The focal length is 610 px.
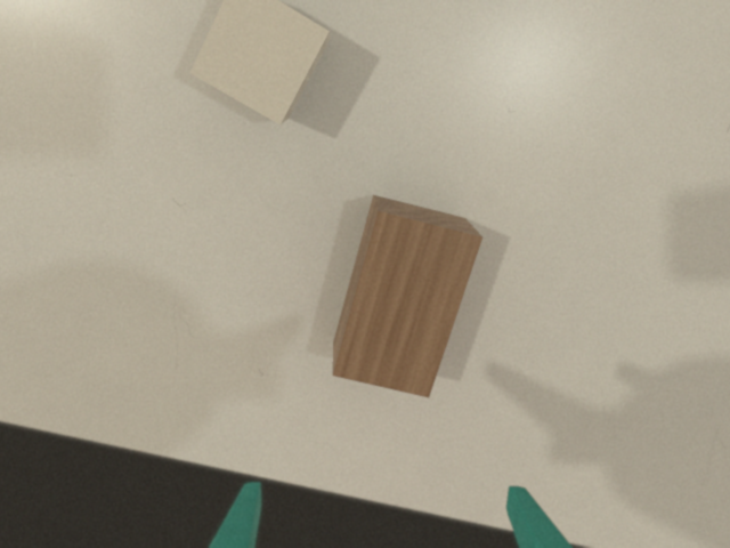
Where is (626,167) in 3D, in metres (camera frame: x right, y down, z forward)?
(0.092, -0.038, 0.220)

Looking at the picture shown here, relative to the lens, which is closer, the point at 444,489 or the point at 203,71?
the point at 203,71

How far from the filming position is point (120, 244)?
221mm

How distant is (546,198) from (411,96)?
61mm

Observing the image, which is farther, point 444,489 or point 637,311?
point 444,489

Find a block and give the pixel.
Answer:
[404, 296]

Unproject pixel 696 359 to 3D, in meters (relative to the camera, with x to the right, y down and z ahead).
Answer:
(0.129, 0.033, 0.244)

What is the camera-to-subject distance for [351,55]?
0.204m

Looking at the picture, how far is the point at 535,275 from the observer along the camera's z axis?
231 mm

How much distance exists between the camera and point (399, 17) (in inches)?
7.93

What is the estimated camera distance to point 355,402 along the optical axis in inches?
9.61

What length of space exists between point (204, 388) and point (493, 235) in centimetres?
12.6

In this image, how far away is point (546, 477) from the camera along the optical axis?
25.8cm

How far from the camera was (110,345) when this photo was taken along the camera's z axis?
0.763ft

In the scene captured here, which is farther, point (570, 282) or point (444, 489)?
point (444, 489)

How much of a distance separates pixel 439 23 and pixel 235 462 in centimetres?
18.5

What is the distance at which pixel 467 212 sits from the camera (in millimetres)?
222

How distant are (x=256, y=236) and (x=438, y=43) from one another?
0.301 ft
